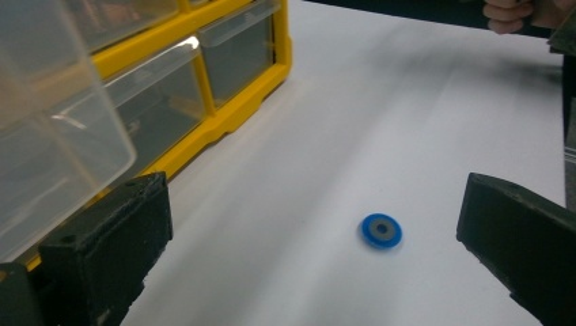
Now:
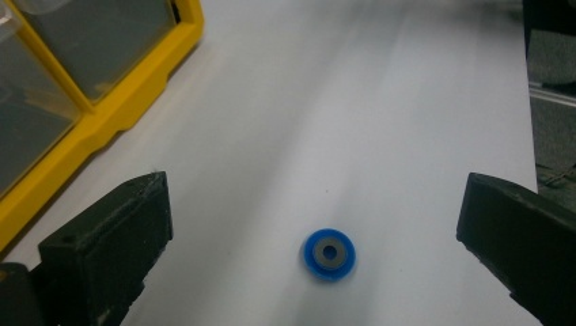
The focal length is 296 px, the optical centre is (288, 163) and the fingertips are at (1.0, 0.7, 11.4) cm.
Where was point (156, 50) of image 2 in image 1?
[257, 81]
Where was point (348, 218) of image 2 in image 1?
[397, 209]
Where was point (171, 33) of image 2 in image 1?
[268, 70]
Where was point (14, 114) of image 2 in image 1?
[160, 113]
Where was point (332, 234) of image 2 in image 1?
[384, 217]
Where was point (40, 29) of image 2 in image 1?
[205, 57]
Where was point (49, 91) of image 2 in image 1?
[189, 99]
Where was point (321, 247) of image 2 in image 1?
[375, 225]
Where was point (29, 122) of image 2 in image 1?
[170, 119]
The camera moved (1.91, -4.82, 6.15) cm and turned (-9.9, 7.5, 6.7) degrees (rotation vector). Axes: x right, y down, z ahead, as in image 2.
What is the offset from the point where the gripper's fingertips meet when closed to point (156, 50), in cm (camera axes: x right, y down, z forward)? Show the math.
Same point in image 1: (257, 81)
Lens distortion: small
With the camera's turn undone = (257, 81) rotated by (9.9, -7.5, -6.7) degrees = (200, 27)
Parallax in x = 200 - 156 = 44 px
Pixels from centre = 200 - 288 = -88 px
Depth = (focal length * move right - pixels from centre * move ahead) / parallax = (296 * 1.91 - (-88) * 6.15) / 44 = (565.36 - (-541.2)) / 44 = 1106.56 / 44 = 25.1 cm
Right of the camera = (x - centre x) * depth / focal length = (156 - 288) * 25.1 / 296 = -11.2 cm
Down from the camera = (y - centre y) * depth / focal length = (50 - 163) * 25.1 / 296 = -9.6 cm
Offset = (right, down, depth) - fingertips = (-11.2, -9.6, 25.1) - (1.0, 0.7, 11.4) = (-12.2, -10.3, 13.7) cm
If I closed now, would that point be between the fingertips? no
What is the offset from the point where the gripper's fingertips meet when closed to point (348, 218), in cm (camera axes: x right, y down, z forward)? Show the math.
Same point in image 1: (397, 209)
Lens distortion: small
With the camera's turn undone = (397, 209) rotated by (9.9, -7.5, -6.7) degrees = (356, 147)
Parallax in y = 147 - 218 = -71 px
Pixels from centre = 147 - 163 = -16 px
Depth = (focal length * move down - pixels from centre * move ahead) / parallax = (296 * (-4.82) - (-16) * 6.15) / (-71) = (-1426.72 - (-98.4)) / (-71) = -1328.32 / (-71) = 18.7 cm
Right of the camera = (x - centre x) * depth / focal length = (348 - 288) * 18.7 / 296 = 3.8 cm
Down from the camera = (y - centre y) * depth / focal length = (218 - 163) * 18.7 / 296 = 3.5 cm
Offset = (right, down, depth) - fingertips = (3.8, 3.5, 18.7) - (1.0, 0.7, 11.4) = (2.8, 2.8, 7.3) cm
If I closed now, would that point be between the fingertips? no
